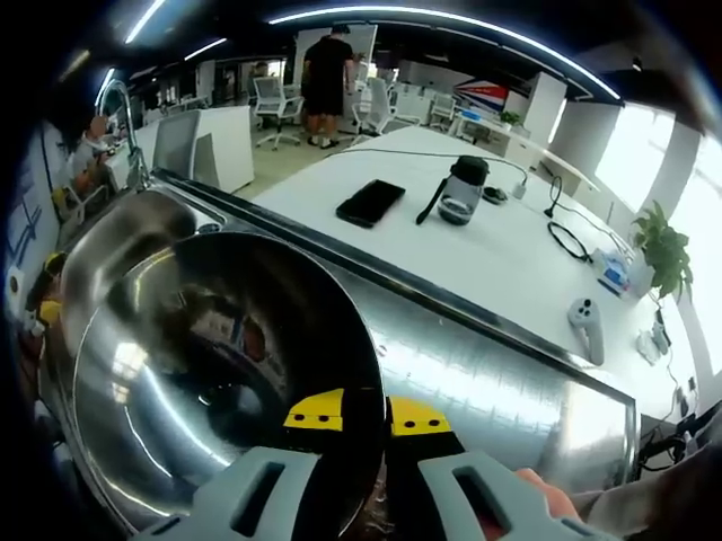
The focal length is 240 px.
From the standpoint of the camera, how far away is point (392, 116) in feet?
5.801

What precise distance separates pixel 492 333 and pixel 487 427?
0.324 ft

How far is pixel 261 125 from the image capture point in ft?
10.041

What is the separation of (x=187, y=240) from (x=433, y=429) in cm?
17.8

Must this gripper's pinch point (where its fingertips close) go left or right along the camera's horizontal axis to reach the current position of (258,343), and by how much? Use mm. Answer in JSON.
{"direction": "left", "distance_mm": 92}

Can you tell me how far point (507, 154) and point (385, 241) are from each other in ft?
10.463

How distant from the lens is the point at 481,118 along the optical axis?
236.0 cm

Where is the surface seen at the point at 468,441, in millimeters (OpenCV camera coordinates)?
(78, 132, 149)

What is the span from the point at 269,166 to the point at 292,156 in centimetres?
35.1

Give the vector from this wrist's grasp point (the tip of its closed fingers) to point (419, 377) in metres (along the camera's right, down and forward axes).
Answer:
(0.028, 0.028, 0.058)

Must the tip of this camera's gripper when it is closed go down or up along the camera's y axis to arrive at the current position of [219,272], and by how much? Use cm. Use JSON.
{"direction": "up", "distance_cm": 6.0}

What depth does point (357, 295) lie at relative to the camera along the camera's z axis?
0.235 meters

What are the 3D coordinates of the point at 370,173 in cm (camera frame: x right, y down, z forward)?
(-0.5, -25.1, 53.1)

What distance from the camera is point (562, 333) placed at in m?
0.290

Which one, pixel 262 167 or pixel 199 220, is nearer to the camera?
pixel 199 220

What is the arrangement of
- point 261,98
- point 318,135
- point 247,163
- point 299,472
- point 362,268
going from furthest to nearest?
point 318,135
point 261,98
point 247,163
point 362,268
point 299,472

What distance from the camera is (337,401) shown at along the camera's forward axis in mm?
90

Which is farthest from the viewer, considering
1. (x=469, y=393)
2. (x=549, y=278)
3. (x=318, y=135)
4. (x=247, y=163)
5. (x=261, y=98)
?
(x=318, y=135)

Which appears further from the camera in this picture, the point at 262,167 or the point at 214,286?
the point at 262,167

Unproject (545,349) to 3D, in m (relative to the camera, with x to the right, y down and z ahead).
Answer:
(0.194, 0.081, 0.207)

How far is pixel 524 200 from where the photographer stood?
62.6 cm

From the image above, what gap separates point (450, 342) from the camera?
212mm

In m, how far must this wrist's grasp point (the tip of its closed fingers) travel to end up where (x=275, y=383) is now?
0.084

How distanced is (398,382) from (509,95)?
5.461 metres

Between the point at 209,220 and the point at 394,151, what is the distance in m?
0.579

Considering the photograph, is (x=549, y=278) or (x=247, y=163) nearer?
(x=549, y=278)

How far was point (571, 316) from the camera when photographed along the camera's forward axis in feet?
1.025
